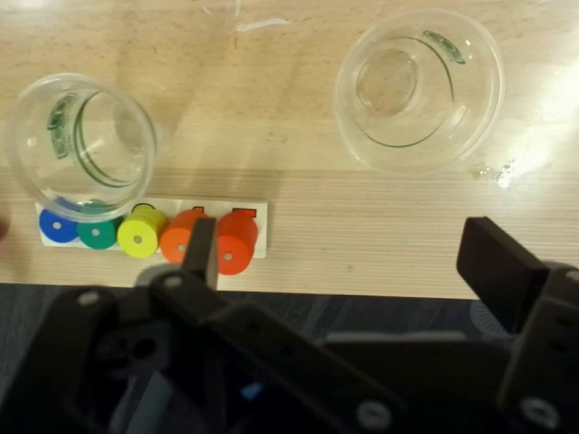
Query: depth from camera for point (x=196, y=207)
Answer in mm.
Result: 389mm
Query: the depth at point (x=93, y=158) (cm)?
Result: 34.4cm
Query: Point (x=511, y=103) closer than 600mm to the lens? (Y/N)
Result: Y
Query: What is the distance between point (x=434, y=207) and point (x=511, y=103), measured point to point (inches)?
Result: 3.9in
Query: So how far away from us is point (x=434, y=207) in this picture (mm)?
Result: 391mm
